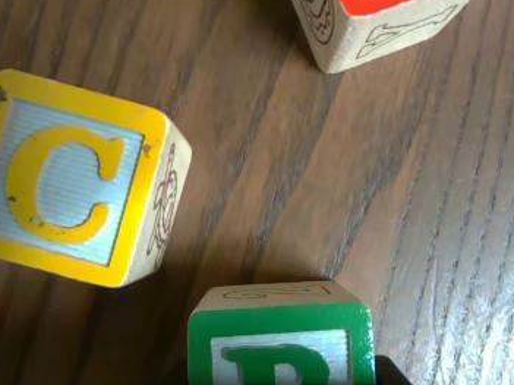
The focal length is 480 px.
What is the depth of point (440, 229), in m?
0.110
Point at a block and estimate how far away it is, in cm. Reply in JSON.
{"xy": [73, 179], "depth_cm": 7.6}
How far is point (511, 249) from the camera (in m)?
0.111
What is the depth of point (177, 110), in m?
0.108
